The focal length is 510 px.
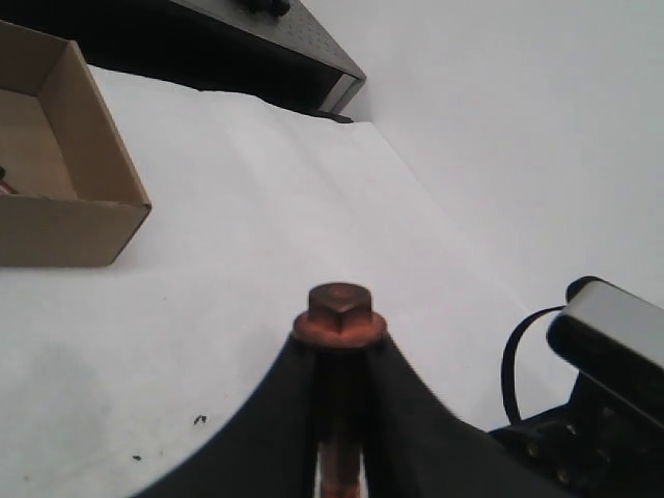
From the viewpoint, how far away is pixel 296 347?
104 mm

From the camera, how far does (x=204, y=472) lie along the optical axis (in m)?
0.065

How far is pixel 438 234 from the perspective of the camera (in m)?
0.700

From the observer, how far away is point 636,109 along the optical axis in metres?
0.625

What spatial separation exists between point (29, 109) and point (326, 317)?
0.320m

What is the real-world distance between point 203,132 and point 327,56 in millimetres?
348

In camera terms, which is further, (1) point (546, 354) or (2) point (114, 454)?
(1) point (546, 354)

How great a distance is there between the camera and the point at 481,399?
46.7 centimetres

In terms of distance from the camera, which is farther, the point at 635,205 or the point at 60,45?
the point at 635,205

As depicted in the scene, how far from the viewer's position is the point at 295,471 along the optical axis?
0.215 ft

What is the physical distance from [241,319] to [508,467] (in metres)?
0.280

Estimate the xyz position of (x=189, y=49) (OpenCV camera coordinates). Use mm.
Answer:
(-153, -190, 550)

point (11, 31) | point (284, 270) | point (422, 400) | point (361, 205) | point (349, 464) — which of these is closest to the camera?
point (422, 400)

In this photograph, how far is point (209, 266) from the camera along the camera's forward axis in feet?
1.141

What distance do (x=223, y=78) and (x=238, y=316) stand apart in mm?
378

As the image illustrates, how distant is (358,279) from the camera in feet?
1.538

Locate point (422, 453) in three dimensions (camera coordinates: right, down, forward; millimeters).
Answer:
(12, 30, 69)

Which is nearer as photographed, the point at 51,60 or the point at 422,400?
the point at 422,400

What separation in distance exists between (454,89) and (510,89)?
0.081m

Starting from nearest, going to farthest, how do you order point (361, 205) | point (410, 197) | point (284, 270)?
point (284, 270) < point (361, 205) < point (410, 197)

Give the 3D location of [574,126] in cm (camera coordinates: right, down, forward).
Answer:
(31.1, -13.0, 66.6)

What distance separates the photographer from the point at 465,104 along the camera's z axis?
748mm

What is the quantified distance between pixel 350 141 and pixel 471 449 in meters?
0.675
